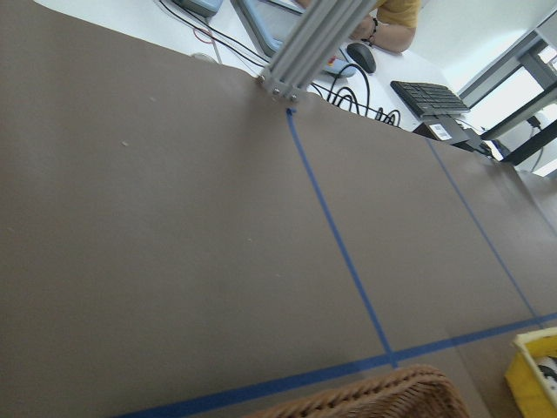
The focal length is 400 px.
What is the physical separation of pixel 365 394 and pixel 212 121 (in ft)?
1.081

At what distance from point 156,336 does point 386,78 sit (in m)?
1.147

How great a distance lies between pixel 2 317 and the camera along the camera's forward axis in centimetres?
25.0

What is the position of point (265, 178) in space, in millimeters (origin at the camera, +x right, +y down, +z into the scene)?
(-15, -37, 470)

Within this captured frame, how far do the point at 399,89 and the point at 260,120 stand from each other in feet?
2.744

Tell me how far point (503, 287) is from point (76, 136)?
0.660m

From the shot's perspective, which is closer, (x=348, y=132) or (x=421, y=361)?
(x=421, y=361)

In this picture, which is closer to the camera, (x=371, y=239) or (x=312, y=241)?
(x=312, y=241)

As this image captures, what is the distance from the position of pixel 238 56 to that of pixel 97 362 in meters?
0.675

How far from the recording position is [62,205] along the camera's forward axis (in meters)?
0.311

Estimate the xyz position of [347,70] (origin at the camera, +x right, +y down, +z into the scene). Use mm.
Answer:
(175, -355, 1019)

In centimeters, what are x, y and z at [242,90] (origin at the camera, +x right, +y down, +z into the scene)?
(-4.9, -16.3, 54.5)

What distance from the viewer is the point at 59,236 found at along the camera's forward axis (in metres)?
0.297

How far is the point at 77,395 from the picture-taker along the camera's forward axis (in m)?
0.249

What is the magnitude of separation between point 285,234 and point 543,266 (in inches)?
26.23

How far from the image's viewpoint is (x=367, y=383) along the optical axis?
294 mm

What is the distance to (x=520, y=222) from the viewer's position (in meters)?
0.891

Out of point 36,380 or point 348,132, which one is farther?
point 348,132

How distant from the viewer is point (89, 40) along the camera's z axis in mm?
428

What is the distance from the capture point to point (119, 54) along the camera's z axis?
0.444m

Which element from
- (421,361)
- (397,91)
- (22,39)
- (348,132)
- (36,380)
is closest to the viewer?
(36,380)

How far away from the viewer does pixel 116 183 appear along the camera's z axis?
1.150 feet

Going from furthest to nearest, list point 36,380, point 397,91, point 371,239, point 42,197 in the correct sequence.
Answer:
point 397,91 → point 371,239 → point 42,197 → point 36,380
